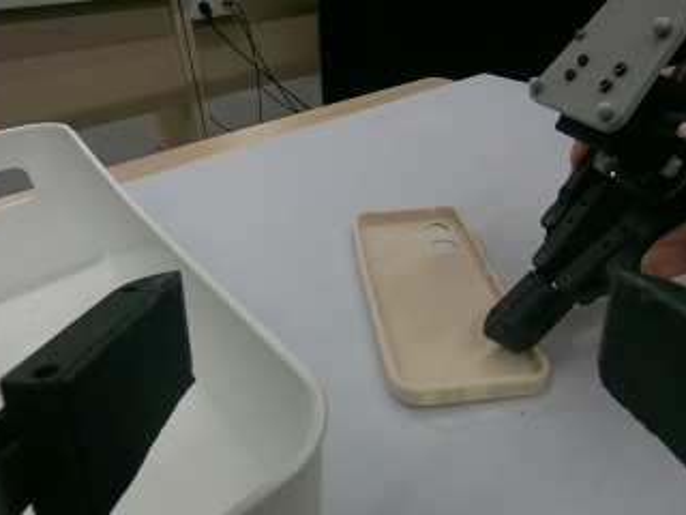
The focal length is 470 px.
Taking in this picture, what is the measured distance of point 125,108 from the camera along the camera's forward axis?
1.41m

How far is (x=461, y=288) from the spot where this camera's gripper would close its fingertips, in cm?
19.2

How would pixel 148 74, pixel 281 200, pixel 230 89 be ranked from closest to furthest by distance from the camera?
pixel 281 200 < pixel 148 74 < pixel 230 89

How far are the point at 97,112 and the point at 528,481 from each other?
58.96 inches

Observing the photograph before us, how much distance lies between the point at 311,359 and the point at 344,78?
57.17 inches

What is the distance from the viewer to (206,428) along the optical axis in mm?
217

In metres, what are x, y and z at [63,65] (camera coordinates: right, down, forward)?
(-0.737, -0.506, 1.240)

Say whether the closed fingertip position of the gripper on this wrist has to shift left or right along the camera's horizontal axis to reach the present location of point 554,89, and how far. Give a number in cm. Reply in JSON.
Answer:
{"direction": "right", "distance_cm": 7.4}

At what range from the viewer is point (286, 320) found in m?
0.28

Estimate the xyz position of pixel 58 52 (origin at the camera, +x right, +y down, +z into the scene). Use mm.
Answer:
(-734, -530, 1217)

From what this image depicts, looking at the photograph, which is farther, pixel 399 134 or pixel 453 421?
pixel 399 134

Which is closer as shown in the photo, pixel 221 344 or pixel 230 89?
pixel 221 344

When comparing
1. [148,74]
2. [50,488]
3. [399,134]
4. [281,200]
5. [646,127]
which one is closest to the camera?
[50,488]

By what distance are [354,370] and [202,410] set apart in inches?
3.04

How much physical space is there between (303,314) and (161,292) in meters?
0.20

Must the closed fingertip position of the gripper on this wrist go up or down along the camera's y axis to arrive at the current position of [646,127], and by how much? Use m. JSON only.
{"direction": "up", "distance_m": 0.058}

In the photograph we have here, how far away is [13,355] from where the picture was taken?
253 mm

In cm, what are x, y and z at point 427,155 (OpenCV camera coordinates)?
(8.5, -10.2, 46.3)

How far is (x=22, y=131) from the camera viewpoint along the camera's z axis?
0.866 ft

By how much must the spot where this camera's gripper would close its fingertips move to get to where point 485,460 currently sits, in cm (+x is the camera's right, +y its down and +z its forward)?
(4.9, 8.1, 8.7)

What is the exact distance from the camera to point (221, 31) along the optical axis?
60.39 inches

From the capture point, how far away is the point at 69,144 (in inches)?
10.50

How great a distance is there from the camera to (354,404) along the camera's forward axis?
0.23 metres

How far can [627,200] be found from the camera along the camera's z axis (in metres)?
0.21

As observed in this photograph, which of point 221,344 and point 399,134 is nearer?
point 221,344

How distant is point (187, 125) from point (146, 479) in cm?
166.0

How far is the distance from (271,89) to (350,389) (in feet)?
5.47
